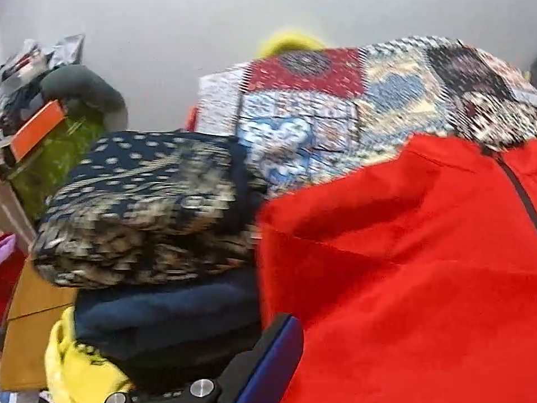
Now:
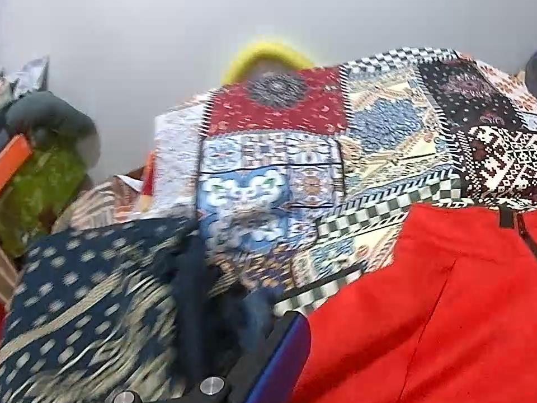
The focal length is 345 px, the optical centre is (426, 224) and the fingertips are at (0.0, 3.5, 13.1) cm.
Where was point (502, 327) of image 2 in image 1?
[476, 213]
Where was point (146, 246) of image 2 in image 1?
[204, 141]
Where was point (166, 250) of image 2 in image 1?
[220, 145]
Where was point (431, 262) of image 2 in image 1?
[419, 167]
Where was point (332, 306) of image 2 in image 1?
[336, 183]
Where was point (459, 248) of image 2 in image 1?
[443, 161]
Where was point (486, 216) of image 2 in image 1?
[468, 144]
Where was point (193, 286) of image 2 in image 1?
[239, 174]
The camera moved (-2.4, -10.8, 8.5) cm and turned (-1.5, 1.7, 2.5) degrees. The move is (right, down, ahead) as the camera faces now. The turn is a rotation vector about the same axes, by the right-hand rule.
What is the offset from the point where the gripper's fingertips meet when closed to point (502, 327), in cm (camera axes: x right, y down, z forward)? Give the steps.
Match in image 1: (476, 213)
Lens distortion: small
Without the rotation = (476, 213) rotated by (1.5, -1.7, -2.5) degrees = (465, 202)
Disparity in y = 202 - 327 = -125 px
Pixels from centre = 202 - 224 = -22 px
Depth = (focal length · move down - pixels from centre · move ahead) / disparity = (345 · (-10.8) - (-22) · 8.5) / (-125) = (-3726 - (-187)) / (-125) = -3539 / (-125) = 28.3 cm
Right of the camera ≈ 6.5 cm
Down from the camera ≈ 8.8 cm
From the fingertips = (right, down, depth) - fingertips = (6.5, 8.8, 28.3) - (0.0, 3.5, 13.1) = (6.5, 5.3, 15.2) cm
Would closing now pinch that exact spot? no
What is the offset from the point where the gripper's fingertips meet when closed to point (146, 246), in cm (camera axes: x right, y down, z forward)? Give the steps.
Match in image 1: (204, 141)
Lens distortion: too large to triangulate
Depth ≈ 21.4 cm
Right of the camera ≈ -23.1 cm
Down from the camera ≈ 1.8 cm
From the fingertips = (right, down, depth) - fingertips = (-23.1, 1.8, 21.4) - (0.0, 3.5, 13.1) = (-23.1, -1.7, 8.3) cm
Would closing now pinch that exact spot? no
